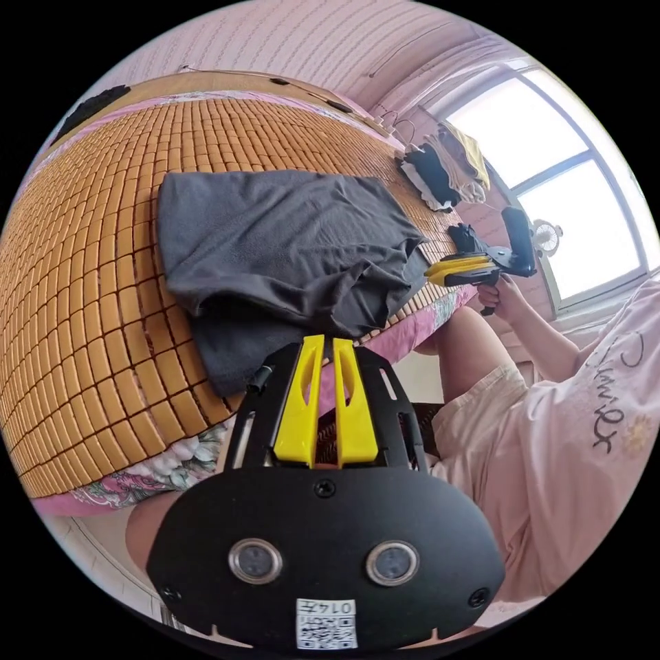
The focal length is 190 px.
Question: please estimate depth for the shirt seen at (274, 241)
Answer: 20.6cm

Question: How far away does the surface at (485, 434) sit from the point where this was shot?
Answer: 21.9cm

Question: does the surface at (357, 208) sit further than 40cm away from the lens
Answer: no

